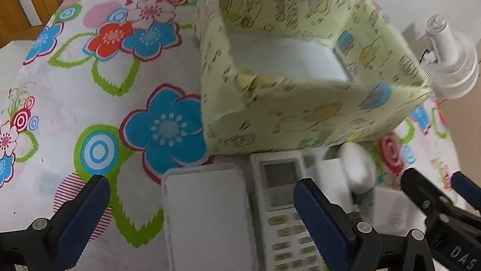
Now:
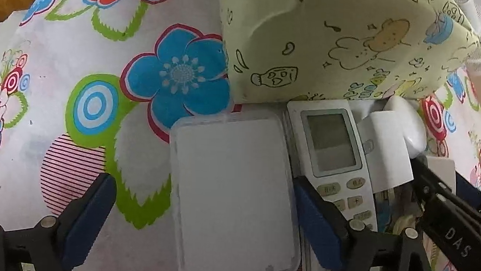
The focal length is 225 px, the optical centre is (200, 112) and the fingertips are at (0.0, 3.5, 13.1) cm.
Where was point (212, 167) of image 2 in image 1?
[191, 204]
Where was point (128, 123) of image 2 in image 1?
[127, 168]
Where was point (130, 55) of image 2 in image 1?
[126, 109]
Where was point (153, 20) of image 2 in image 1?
[145, 77]
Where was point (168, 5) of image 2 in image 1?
[157, 63]
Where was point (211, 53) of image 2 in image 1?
[192, 111]
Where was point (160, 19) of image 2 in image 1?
[150, 77]
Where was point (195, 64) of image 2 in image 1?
[179, 121]
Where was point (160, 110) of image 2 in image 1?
[151, 159]
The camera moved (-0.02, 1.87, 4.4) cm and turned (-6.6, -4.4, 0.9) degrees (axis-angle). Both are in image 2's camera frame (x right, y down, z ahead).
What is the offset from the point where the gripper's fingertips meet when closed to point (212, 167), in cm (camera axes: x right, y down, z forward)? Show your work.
Same point in image 1: (191, 204)
Lens distortion: small
Corrected for the turn = (191, 204) rotated by (6.6, 4.4, -0.9) degrees = (210, 175)
Shift in y = 175 - 167 = 8 px, too small to triangulate
Depth by eye ≈ 10.3 cm
Right of the camera = (x - centre x) · depth / focal length = (212 - 200) · 10.3 / 225 = 0.5 cm
Down from the camera = (y - centre y) · depth / focal length = (167 - 112) · 10.3 / 225 = 2.5 cm
Offset = (right, down, depth) - fingertips = (0.5, 2.5, 10.3) - (0.0, 3.5, 13.1) = (0.5, -1.0, -2.8) cm
Is that point where the fingertips would close? maybe
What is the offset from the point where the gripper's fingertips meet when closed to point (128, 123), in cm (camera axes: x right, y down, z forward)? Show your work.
Same point in image 1: (127, 168)
Lens distortion: too large to triangulate
Depth by eye ≈ 13.9 cm
Right of the camera ≈ -4.6 cm
Down from the camera ≈ 0.7 cm
Offset = (right, down, depth) - fingertips = (-4.6, 0.7, 13.9) - (0.0, 3.5, 13.1) = (-4.6, -2.8, 0.8) cm
Is that point where the fingertips would close? no
